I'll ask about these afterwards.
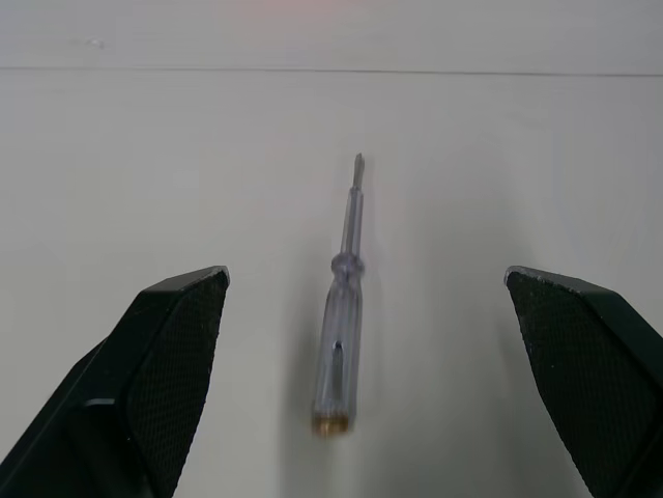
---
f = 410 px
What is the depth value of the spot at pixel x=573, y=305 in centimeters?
Approximately 7.5 centimetres.
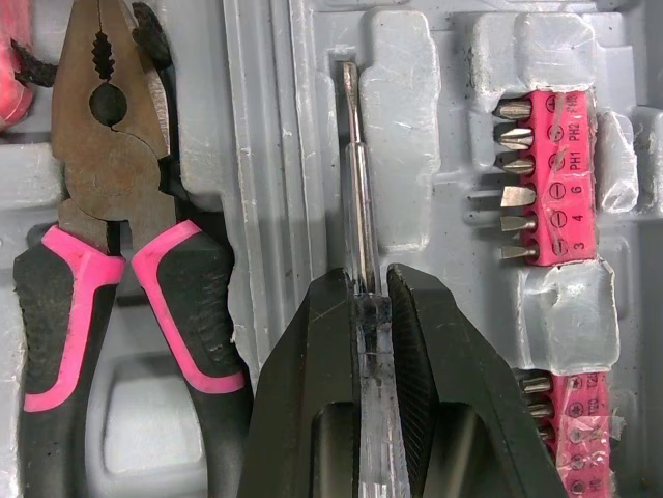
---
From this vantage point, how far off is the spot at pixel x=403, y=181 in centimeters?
Approximately 10.7 centimetres.
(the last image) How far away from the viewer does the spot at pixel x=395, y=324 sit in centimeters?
Approximately 9.3 centimetres.
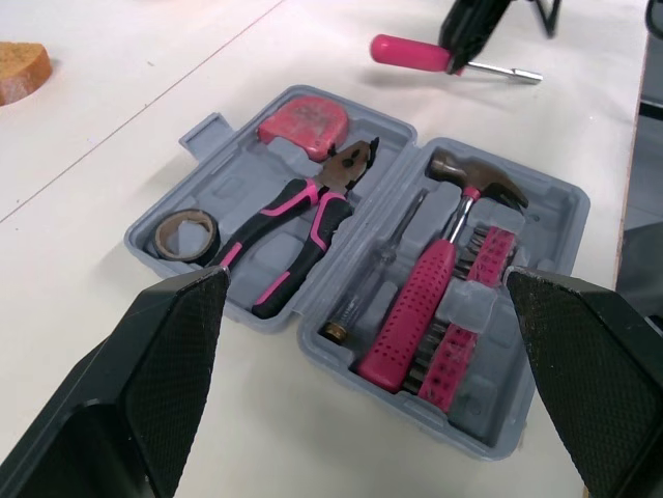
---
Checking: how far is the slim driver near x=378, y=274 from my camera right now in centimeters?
Approximately 24.8 centimetres.
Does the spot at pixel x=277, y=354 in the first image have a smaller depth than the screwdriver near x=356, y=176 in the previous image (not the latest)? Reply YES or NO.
NO.
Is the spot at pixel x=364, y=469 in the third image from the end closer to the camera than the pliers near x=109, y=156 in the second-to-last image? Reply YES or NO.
NO.
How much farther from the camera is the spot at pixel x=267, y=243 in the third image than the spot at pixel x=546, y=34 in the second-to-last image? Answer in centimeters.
14.8 centimetres.
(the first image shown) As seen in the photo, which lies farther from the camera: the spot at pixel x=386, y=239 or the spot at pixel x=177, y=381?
The spot at pixel x=386, y=239.
